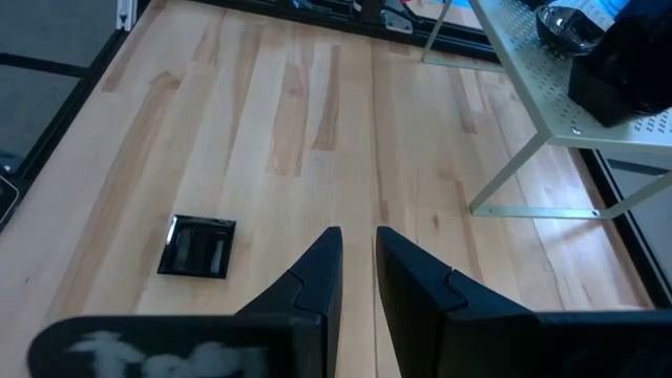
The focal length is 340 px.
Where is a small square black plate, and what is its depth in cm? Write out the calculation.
Pixel: (200, 239)
Endpoints: (165, 244), (230, 250)
Size in the image = sqrt((230 - 165)^2 + (250 - 244)^2) = 65 px
Real size: about 6.2 cm
Depth = focal length * real size / size in the image = 340 * 6.2 / 65 = 32.4 cm
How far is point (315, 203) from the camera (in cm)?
40.3
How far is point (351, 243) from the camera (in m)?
0.383
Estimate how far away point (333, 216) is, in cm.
39.8
